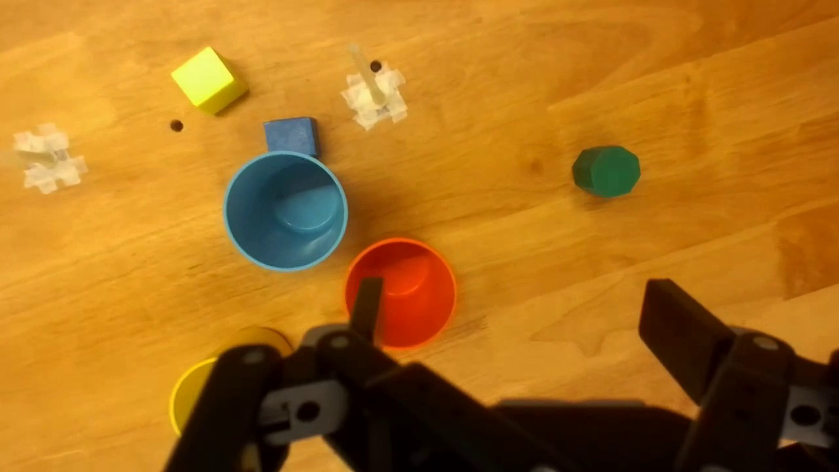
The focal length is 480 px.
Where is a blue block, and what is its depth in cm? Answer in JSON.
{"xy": [292, 132], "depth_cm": 34.8}
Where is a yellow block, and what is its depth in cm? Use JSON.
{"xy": [211, 86], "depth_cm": 33.9}
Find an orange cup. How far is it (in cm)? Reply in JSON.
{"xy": [400, 261], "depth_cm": 39.8}
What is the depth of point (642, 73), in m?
0.389
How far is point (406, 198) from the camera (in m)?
0.393
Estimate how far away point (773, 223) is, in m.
0.421
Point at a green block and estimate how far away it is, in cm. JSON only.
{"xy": [607, 166], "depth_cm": 36.2}
